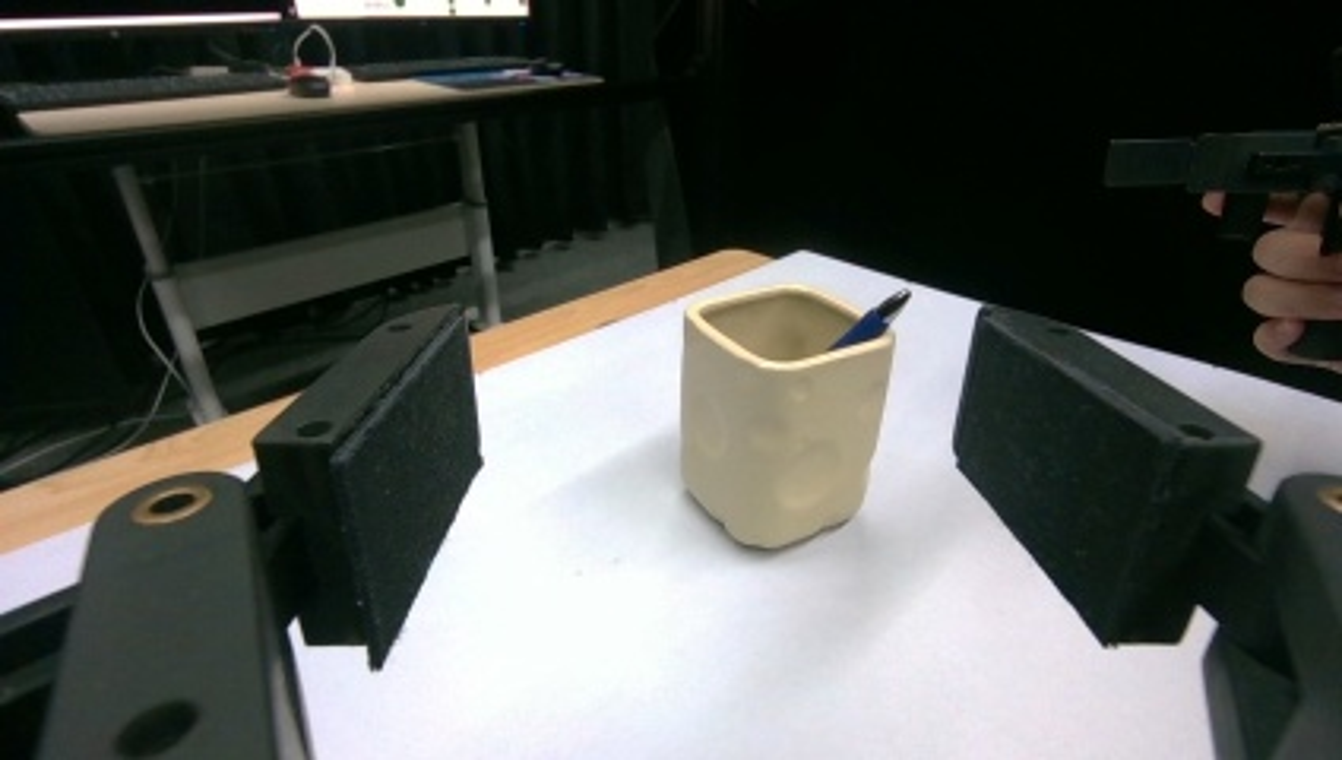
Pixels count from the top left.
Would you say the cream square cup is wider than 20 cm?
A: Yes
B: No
B: No

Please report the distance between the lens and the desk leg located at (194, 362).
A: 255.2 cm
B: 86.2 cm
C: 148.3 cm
C: 148.3 cm

